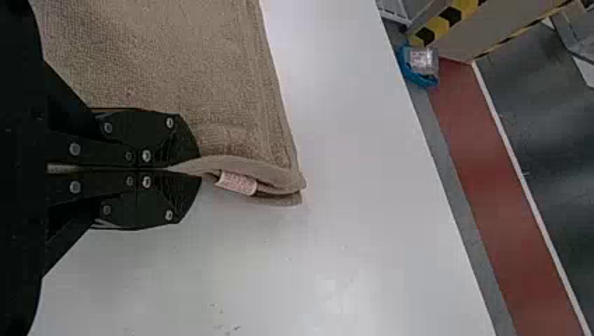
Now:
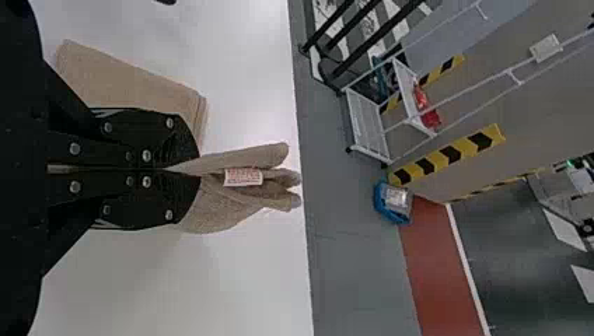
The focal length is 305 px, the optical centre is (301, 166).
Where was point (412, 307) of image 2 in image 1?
[450, 164]
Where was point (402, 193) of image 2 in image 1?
[427, 53]
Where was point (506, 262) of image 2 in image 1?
[536, 114]
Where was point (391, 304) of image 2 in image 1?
hidden
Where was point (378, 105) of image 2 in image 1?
out of view
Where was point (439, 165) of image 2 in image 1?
[468, 10]
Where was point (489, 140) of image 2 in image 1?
out of view
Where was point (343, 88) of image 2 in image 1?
out of view
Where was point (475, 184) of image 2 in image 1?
[505, 28]
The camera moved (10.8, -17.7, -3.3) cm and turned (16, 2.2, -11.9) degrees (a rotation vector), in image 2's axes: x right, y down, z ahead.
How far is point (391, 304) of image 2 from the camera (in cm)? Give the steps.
Same point in image 1: hidden, so can't triangulate
Estimated depth ≈ 177.0 cm
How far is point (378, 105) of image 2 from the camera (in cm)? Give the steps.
Same point in image 1: out of view, so can't triangulate
Estimated depth ≈ 251.7 cm
